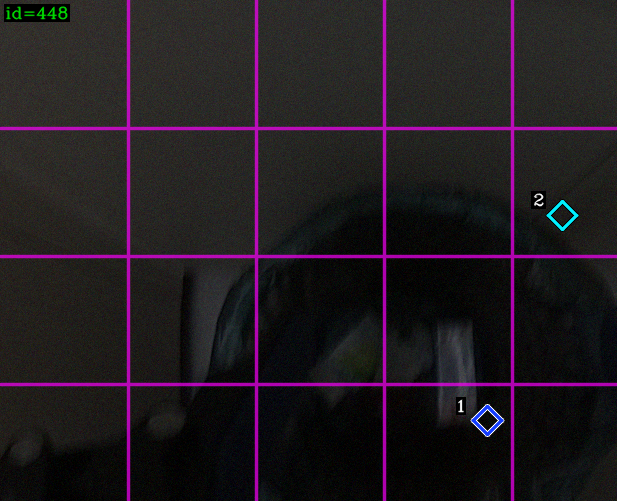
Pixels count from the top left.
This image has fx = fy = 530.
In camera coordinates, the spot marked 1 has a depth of 49.2 cm.
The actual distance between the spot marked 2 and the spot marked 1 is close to 22.5 cm.
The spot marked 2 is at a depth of 41.0 cm.
